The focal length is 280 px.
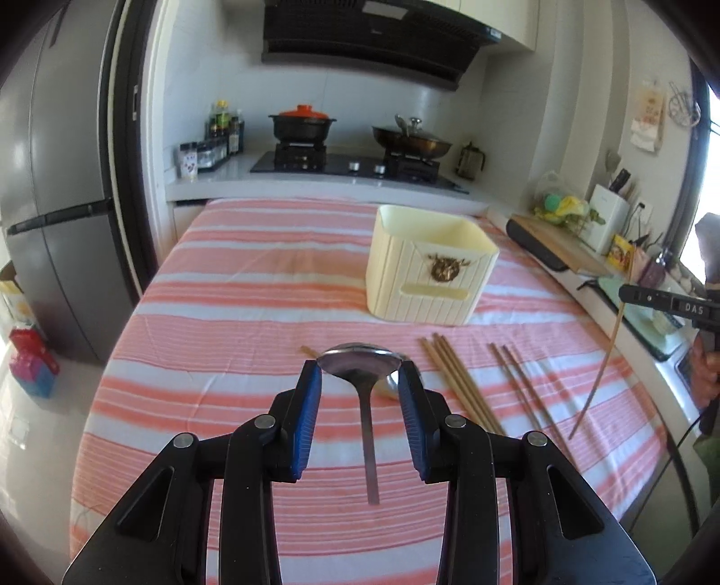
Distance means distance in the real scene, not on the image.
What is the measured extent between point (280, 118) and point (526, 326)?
942mm

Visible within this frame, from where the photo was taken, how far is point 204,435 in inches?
8.31

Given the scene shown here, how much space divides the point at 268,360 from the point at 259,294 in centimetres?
12.0

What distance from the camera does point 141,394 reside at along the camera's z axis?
221 millimetres

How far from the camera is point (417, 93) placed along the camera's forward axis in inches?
41.07

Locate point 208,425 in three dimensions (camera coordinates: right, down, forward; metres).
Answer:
(-0.145, 0.123, 0.221)

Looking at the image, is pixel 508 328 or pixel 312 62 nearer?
pixel 508 328

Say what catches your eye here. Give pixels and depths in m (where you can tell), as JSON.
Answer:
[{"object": "spoon", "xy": [360, 367], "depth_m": 0.129}, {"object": "stove", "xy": [355, 164], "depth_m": 0.826}, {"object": "tabletop", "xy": [252, 288], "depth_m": 0.392}, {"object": "cream utensil holder", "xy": [428, 279], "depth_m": 0.344}, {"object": "steel refrigerator", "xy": [54, 216]}]

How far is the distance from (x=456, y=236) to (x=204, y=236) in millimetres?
480

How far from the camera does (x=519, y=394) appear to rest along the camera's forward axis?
0.30 meters

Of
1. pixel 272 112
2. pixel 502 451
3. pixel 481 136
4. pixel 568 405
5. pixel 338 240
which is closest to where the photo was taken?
pixel 502 451

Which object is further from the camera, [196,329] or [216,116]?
[216,116]

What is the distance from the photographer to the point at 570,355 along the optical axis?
37.0 centimetres

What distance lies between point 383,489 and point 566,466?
0.20 m

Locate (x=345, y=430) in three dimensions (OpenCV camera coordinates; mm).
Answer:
(-11, 128, 246)

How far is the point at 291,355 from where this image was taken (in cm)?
31.0

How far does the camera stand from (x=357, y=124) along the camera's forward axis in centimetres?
111.3

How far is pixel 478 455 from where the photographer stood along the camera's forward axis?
5.9 cm
